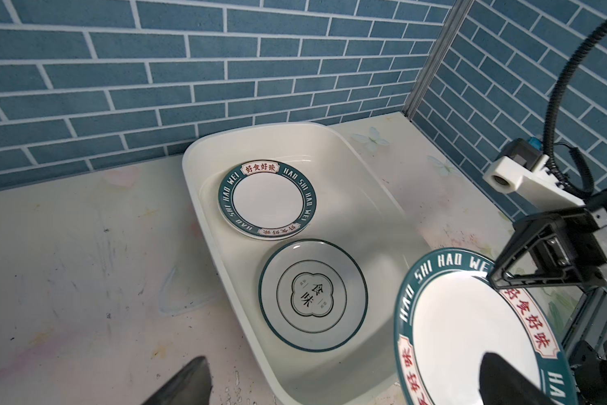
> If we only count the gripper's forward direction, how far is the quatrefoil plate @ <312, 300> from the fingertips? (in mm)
Roughly 279 millimetres.
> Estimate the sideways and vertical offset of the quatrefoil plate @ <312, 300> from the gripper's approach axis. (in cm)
You'd move 4.6 centimetres left and 24.1 centimetres down.
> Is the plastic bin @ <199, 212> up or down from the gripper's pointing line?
It's down.
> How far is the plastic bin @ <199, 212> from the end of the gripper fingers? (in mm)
roughly 368 millimetres
